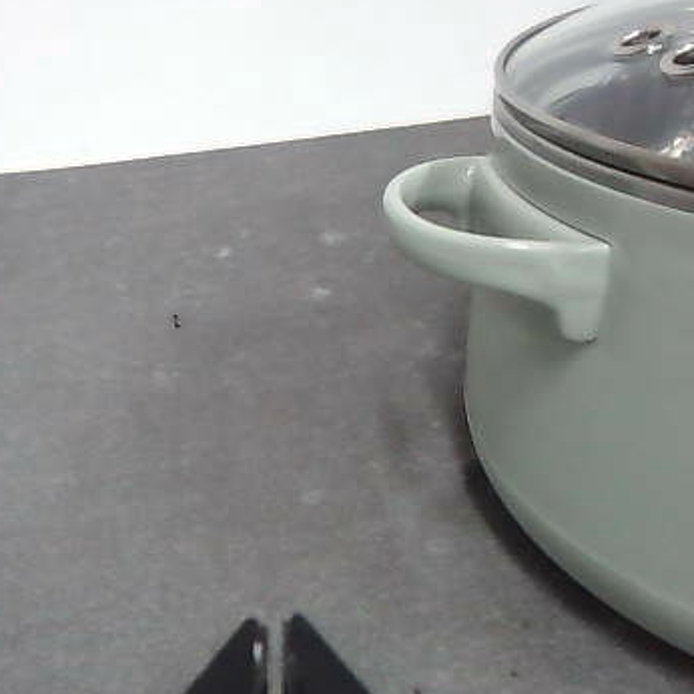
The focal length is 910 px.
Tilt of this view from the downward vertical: 61 deg
